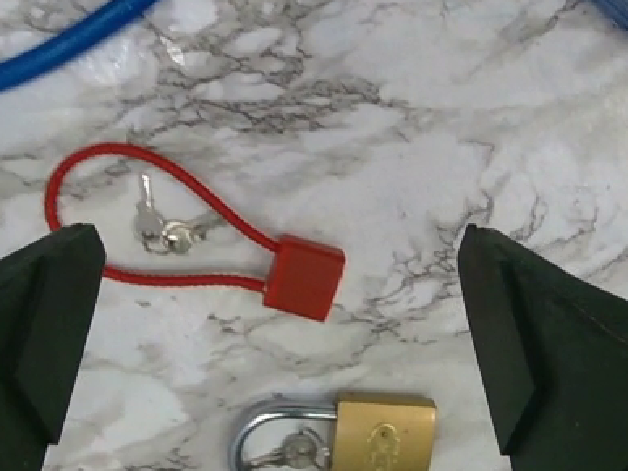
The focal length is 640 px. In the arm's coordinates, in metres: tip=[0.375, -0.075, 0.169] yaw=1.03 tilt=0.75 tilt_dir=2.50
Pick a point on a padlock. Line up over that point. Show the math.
Padlock: at (376, 470)
Spot straight below the gripper: (263, 162)
Offset right in the picture ≈ 0.054 m
Offset up in the picture ≈ -0.153 m
Picture right, in the arm's axes = (cos(yaw), sin(yaw)) = (cos(1.03), sin(1.03)) = (0.515, 0.857)
Picture up, in the arm's axes = (-sin(yaw), cos(yaw)) = (-0.857, 0.515)
Move = offset right × picture right + offset up × picture up = 0.054 × (0.515, 0.857) + (-0.153) × (-0.857, 0.515) = (0.159, -0.033) m
Goal = tip + move = (0.375, -0.075) + (0.159, -0.033) = (0.534, -0.108) m
Distance to move = √(0.159² + (-0.033)²) = 0.162 m
Lined up before moving (within 0.02 m)? 0.162 ≥ 0.02, so no
